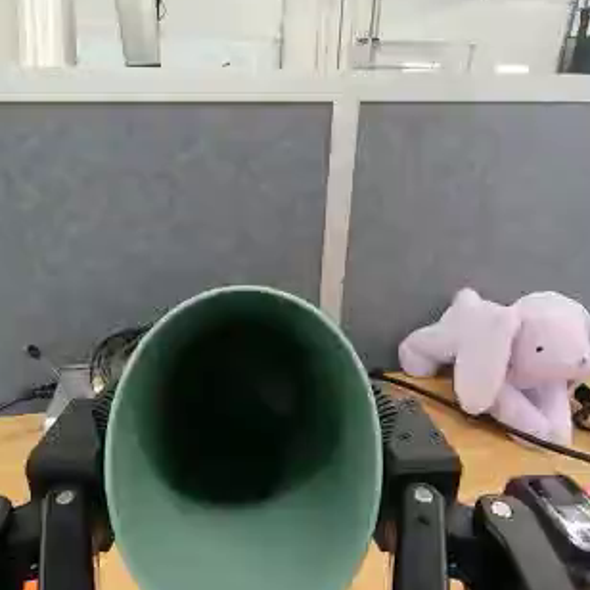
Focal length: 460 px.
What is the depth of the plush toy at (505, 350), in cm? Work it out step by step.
Actual size ~ 23.0 cm
Edge pixels: (433, 326), (584, 377)
Size in pixels = sqrt((584 - 433)**2 + (377 - 326)**2) = 159 px
Distance from the camera = focal length * actual size / size in pixels = 460 * 23.0 / 159 = 66.5 cm
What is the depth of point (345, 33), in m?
5.618
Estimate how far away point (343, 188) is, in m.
0.732
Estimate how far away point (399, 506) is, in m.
0.121
